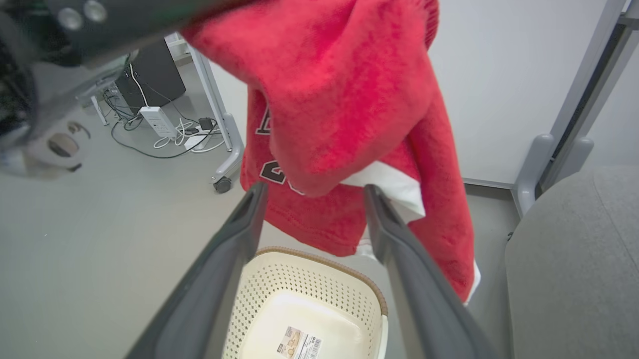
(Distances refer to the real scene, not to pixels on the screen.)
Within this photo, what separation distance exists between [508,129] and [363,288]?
0.524 meters

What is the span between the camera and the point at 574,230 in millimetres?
292

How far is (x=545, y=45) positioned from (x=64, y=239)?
150.2 cm

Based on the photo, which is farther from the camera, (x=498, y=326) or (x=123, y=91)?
(x=123, y=91)

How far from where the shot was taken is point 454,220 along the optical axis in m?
0.109

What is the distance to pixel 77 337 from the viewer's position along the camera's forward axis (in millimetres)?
560

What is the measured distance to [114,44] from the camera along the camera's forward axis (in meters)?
0.061

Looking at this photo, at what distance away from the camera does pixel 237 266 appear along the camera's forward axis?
7.4 centimetres

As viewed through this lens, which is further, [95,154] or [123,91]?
[123,91]

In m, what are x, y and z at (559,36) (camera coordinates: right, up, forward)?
(0.471, 0.275, 0.442)

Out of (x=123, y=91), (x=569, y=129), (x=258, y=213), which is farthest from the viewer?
(x=123, y=91)

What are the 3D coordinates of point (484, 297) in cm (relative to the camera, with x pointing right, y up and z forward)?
(36.8, -26.6, 52.1)

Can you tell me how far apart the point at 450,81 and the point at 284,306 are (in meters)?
0.653

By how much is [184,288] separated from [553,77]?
28.40 inches

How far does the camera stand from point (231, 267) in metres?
0.071

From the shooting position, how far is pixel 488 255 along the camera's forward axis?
0.596 meters

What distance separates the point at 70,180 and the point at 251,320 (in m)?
1.240

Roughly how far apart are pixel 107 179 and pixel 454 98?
1.425 meters

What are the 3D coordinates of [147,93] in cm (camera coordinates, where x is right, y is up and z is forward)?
(-122.3, 60.3, 171.3)

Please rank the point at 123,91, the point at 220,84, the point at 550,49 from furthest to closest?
the point at 123,91
the point at 220,84
the point at 550,49

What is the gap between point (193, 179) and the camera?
3.285 ft

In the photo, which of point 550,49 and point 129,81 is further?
point 129,81

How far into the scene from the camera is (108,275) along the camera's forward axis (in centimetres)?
69.1
